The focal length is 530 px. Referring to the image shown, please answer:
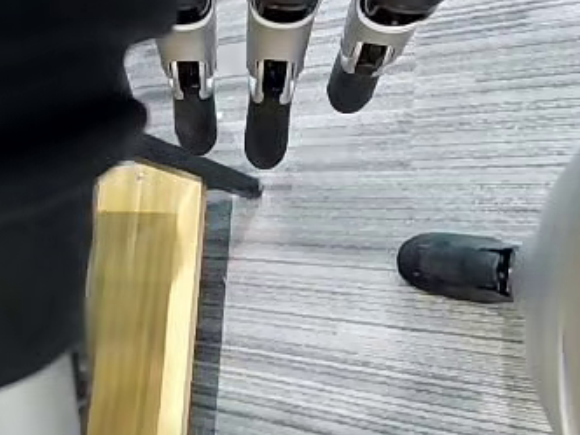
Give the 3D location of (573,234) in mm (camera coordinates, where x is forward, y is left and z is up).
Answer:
(166, -83, -5)

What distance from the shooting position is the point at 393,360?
583 millimetres

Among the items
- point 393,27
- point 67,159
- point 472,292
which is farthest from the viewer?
point 472,292

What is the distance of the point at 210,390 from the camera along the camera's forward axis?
669 millimetres

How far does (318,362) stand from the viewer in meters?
0.616

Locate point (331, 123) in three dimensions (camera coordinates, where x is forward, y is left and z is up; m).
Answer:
(0.632, -0.048, 0.113)

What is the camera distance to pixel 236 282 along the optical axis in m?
0.666

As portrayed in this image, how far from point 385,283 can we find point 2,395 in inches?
21.89

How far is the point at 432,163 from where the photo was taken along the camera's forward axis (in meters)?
0.583

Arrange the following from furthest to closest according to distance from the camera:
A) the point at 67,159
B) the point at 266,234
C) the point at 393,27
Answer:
the point at 266,234 → the point at 393,27 → the point at 67,159

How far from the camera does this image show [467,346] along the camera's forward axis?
55.8 cm

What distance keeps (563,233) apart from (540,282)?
2.2cm

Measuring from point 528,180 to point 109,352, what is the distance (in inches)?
18.60

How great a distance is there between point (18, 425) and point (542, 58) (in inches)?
23.42

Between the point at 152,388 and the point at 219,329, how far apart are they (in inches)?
4.79

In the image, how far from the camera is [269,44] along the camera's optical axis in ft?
0.433

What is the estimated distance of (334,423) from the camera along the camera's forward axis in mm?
604

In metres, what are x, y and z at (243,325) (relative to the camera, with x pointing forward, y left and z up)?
(0.658, 0.059, -0.133)

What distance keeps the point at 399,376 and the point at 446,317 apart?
0.263 ft

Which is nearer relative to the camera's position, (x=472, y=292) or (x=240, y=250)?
(x=472, y=292)

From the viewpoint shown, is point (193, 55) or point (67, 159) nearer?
point (67, 159)

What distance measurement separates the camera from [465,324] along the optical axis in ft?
1.836

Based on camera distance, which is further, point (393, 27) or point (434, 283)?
point (434, 283)
